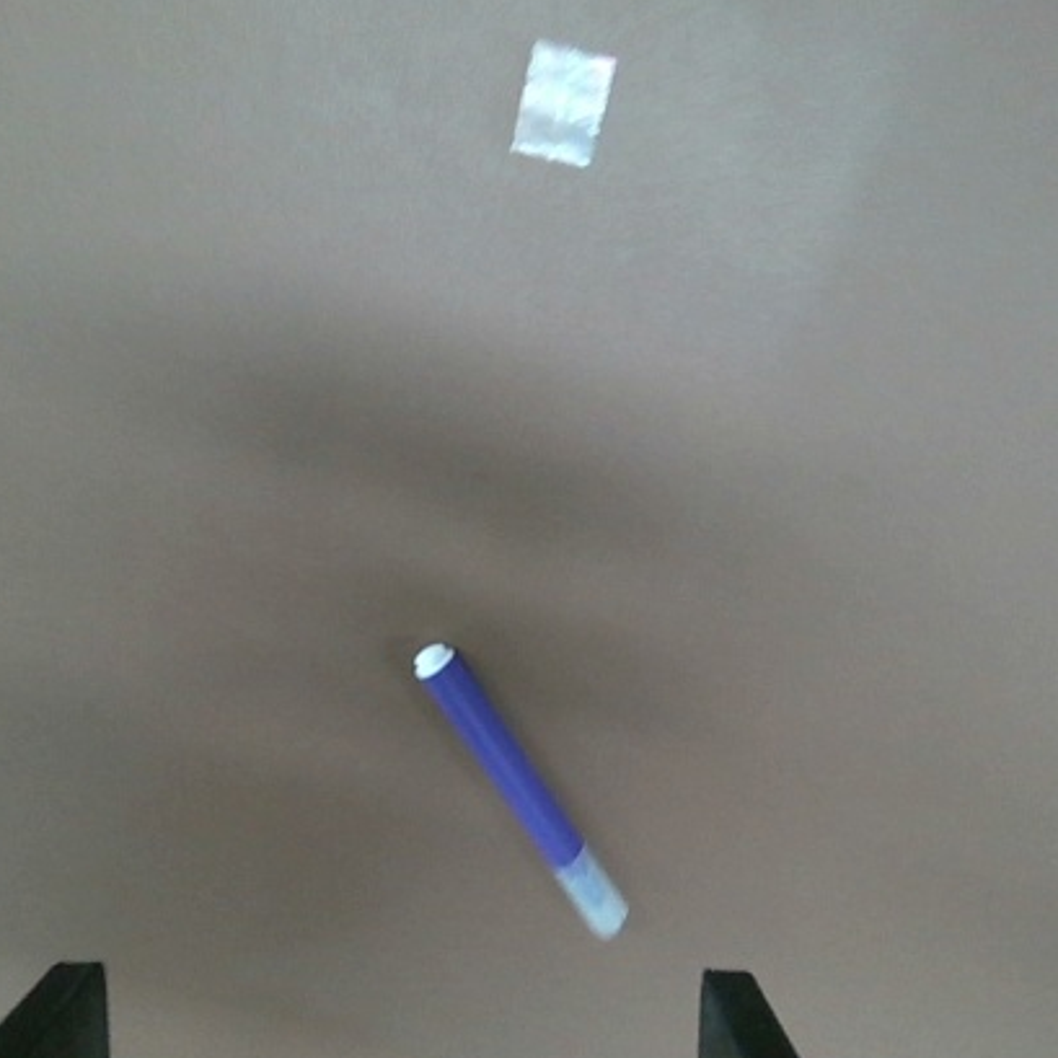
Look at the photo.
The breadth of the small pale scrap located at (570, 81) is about 2.4 cm.
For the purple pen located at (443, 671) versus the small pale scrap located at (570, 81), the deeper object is the purple pen.
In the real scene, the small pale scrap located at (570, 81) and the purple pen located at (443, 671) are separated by 19.0 cm, point to point.
